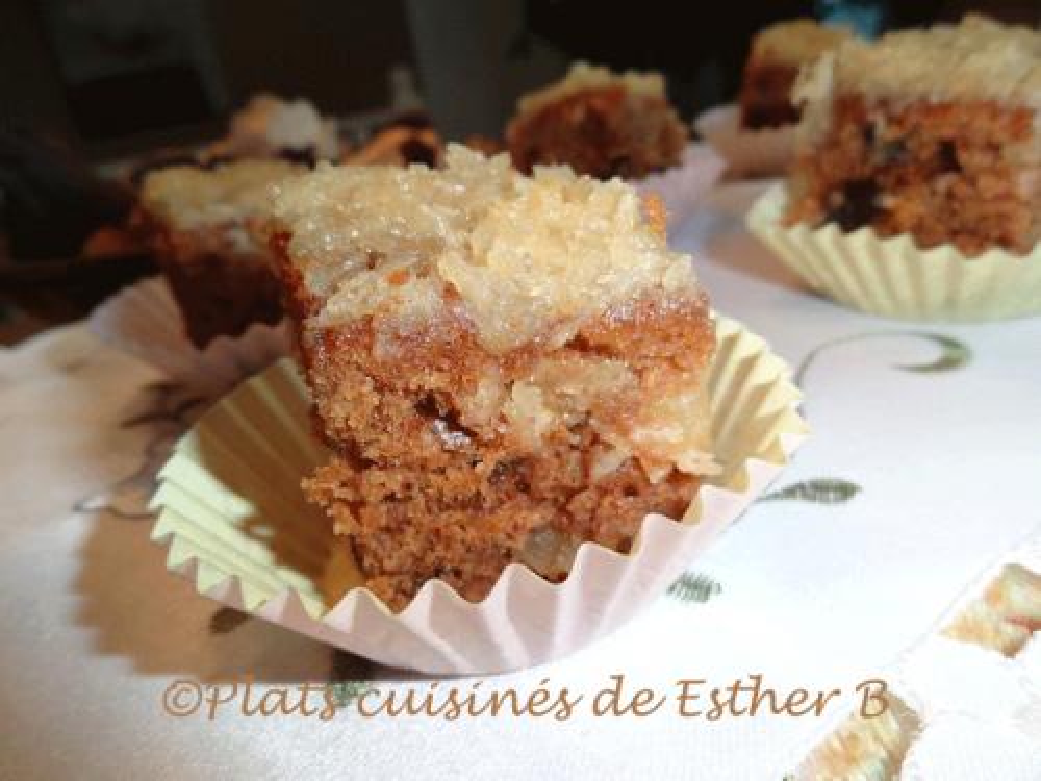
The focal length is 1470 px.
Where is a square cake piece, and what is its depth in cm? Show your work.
Pixel: (492, 363)
Edges: (329, 167), (633, 534)
Apparent span = sqrt((633 - 329)^2 + (534 - 167)^2) = 477 px
Real span: about 4.7 cm
Distance from the camera = focal length * real span / apparent span = 1470 * 4.7 / 477 = 14.5 cm
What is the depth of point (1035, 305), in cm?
20.5
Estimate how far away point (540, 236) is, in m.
0.14
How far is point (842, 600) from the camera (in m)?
0.15
